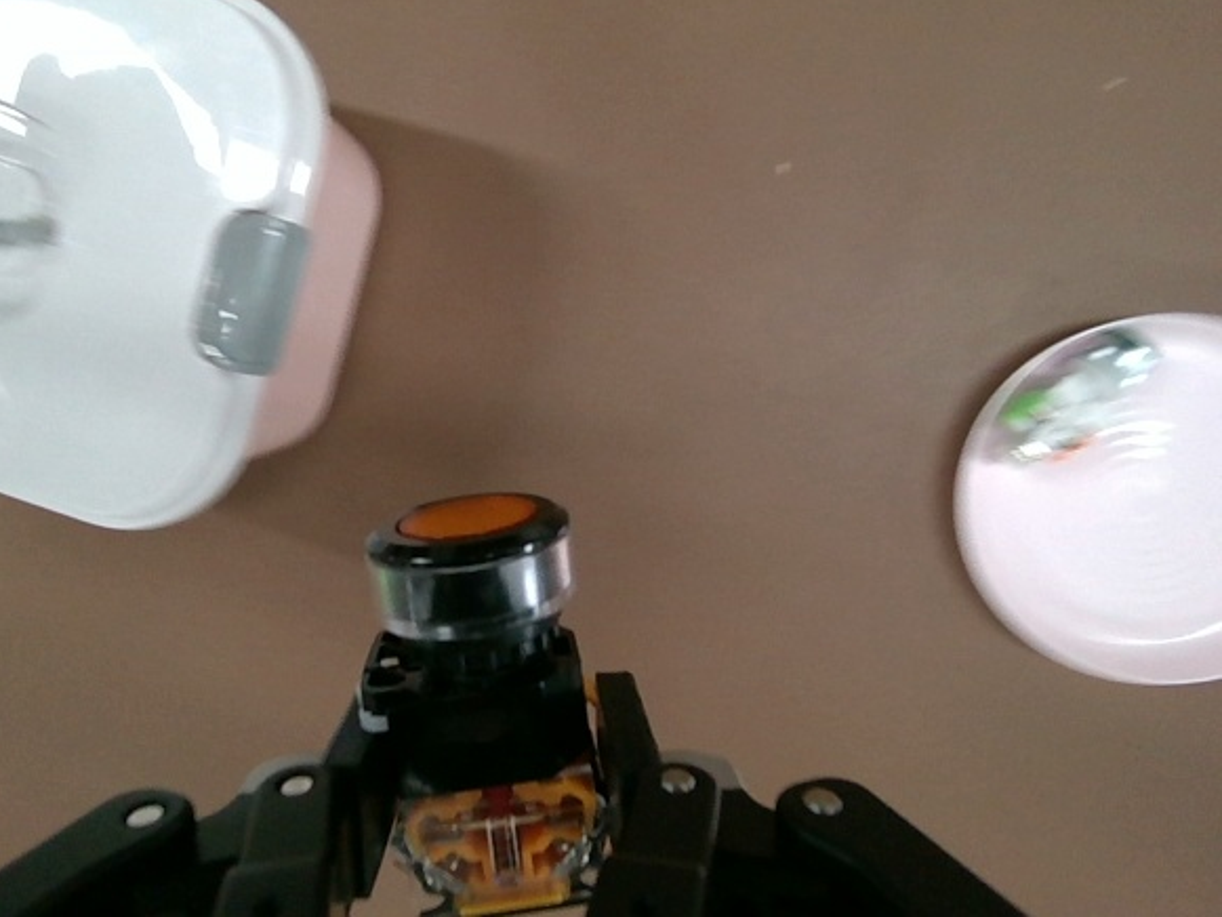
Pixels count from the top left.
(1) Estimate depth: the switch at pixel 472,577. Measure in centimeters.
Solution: Around 12.7 centimeters
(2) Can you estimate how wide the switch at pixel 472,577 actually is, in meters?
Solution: Around 0.033 meters
